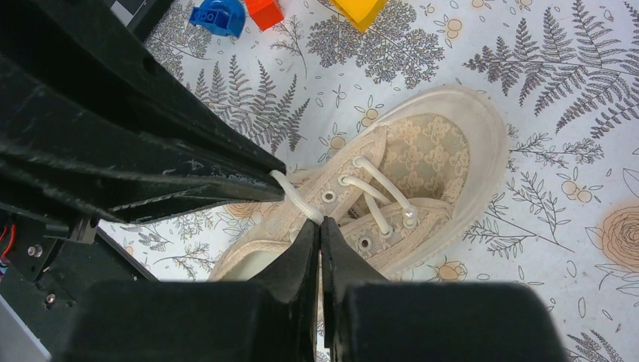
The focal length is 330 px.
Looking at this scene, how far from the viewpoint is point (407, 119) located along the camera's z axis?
0.696ft

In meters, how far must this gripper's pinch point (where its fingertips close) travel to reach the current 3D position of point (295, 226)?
0.06

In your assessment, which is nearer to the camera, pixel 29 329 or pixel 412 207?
pixel 412 207

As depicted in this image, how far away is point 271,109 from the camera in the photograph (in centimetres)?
29.9

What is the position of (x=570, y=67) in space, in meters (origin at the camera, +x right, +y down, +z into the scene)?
(0.178, -0.084, 0.232)

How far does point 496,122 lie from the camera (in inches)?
7.72

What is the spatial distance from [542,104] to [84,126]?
0.895 ft

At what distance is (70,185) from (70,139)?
0.03 meters

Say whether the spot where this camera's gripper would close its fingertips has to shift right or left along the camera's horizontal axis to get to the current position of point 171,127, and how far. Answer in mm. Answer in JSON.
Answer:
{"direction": "left", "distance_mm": 64}

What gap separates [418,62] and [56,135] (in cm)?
24.7

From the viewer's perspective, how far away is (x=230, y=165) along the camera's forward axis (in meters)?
0.15

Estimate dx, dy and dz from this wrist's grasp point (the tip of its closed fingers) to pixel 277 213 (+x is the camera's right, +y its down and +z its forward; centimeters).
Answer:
(-2.8, 0.0, 6.1)

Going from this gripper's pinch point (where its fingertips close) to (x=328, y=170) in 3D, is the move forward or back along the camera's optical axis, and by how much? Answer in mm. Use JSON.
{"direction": "forward", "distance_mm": 66}

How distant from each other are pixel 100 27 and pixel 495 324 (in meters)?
0.13

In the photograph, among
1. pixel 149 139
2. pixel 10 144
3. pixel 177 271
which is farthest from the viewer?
pixel 177 271

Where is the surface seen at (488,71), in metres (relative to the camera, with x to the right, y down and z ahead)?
(0.128, -0.087, 0.248)

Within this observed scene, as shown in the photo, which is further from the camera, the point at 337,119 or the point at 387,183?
the point at 337,119

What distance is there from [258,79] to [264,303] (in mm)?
300

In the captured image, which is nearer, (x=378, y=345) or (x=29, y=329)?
(x=378, y=345)

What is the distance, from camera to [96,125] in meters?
0.10

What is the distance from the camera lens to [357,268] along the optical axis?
3.42 inches

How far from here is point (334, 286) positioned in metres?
0.07

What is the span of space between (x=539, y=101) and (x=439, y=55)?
81mm

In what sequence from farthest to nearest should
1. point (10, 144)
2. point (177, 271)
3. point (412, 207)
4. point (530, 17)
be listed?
point (177, 271)
point (530, 17)
point (412, 207)
point (10, 144)

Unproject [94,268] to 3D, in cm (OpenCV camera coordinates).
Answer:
(-23.7, 8.7, 33.5)

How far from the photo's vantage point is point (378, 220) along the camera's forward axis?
7.72 inches

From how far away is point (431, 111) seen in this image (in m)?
0.21
